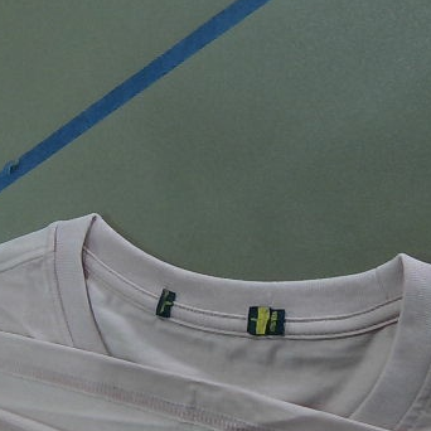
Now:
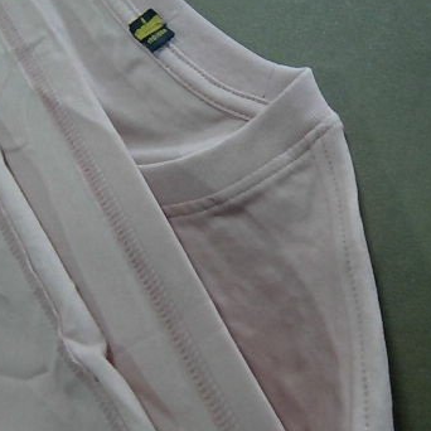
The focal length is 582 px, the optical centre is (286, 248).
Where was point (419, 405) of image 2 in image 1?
out of view
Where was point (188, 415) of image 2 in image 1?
out of view
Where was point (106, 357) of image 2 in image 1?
out of view
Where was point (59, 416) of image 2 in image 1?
out of view
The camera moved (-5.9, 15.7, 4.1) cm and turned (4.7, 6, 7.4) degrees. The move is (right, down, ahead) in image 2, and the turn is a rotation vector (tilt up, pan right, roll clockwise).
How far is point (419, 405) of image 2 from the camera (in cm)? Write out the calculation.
Same point in image 1: out of view, so can't triangulate
Estimated depth ≈ 18.3 cm
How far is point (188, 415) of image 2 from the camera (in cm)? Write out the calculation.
Same point in image 1: out of view, so can't triangulate
Estimated depth ≈ 19.3 cm
